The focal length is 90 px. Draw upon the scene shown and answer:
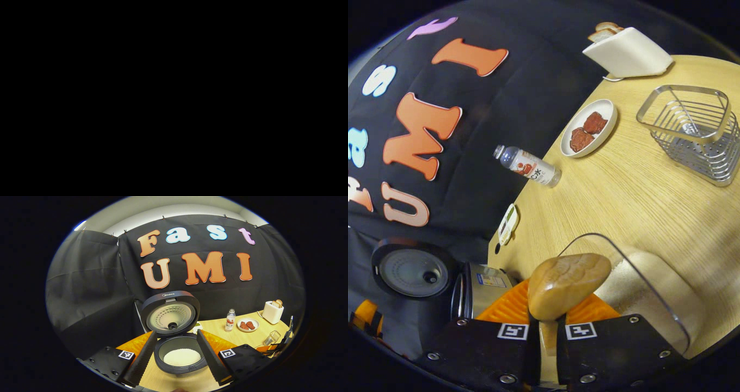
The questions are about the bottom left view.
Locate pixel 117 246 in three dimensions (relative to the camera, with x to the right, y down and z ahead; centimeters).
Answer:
(-73.4, -70.3, 77.5)

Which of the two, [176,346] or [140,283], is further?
[140,283]

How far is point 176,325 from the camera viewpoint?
0.356 metres

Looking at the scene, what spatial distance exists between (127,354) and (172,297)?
0.708 ft

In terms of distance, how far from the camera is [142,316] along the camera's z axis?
27.7 centimetres

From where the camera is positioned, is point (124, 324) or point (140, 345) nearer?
point (140, 345)

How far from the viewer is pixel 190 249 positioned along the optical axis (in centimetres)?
66.0

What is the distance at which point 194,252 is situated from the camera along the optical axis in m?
0.659

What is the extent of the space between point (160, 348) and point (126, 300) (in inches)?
28.41

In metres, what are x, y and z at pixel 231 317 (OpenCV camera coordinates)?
(0.375, 0.172, 0.470)

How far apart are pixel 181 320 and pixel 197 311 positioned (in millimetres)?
86

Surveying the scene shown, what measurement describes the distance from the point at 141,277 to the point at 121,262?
356 mm

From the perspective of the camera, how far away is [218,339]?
9.7 cm

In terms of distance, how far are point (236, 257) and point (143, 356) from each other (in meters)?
0.868

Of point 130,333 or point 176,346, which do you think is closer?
point 176,346

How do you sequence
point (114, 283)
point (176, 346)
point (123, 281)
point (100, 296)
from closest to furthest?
point (176, 346) → point (100, 296) → point (114, 283) → point (123, 281)

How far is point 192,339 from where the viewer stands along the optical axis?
1.159 feet

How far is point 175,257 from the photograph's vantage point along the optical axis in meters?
0.714

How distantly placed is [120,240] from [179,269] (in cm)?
93.9

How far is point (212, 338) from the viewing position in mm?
105

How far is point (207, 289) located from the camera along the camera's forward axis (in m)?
0.715

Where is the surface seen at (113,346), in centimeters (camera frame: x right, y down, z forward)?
(-54.6, 53.3, 49.8)

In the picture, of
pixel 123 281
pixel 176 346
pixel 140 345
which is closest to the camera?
pixel 140 345
